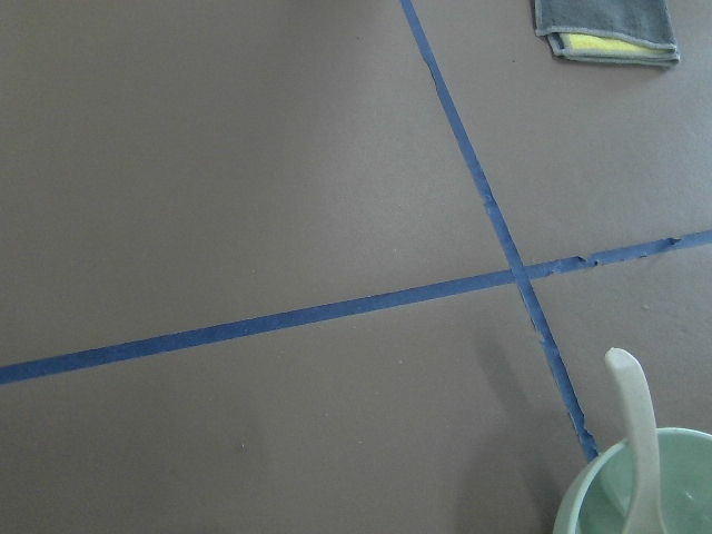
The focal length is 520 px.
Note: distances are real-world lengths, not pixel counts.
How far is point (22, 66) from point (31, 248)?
0.146 meters

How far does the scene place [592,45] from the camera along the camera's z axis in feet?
1.444

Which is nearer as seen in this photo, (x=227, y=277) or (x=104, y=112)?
(x=227, y=277)

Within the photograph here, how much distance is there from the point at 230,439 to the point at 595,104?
377mm

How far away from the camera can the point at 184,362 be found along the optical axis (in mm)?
294

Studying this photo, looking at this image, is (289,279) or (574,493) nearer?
(574,493)

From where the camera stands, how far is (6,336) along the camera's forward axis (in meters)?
0.286

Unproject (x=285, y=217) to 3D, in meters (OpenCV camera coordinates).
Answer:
(-0.047, -0.035, 0.341)

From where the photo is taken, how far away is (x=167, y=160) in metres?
0.346

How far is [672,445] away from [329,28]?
37.1 cm

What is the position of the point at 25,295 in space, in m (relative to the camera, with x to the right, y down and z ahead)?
(-0.191, 0.015, 0.297)

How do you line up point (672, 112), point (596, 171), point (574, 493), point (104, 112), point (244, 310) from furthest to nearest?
point (672, 112)
point (596, 171)
point (104, 112)
point (244, 310)
point (574, 493)

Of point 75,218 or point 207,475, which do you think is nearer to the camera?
point 207,475

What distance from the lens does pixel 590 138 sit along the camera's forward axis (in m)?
0.407

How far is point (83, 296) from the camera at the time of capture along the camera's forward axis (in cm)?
30.1

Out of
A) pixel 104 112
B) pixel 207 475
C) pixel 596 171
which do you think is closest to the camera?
pixel 207 475

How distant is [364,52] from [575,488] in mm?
337

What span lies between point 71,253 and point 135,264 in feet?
0.124

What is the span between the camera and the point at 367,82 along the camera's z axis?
1.306ft

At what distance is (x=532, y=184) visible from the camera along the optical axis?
38.1cm

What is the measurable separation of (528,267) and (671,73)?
0.832 ft

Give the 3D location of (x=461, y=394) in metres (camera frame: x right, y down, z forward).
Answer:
(0.062, 0.074, 0.309)

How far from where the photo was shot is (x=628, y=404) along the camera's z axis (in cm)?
24.7
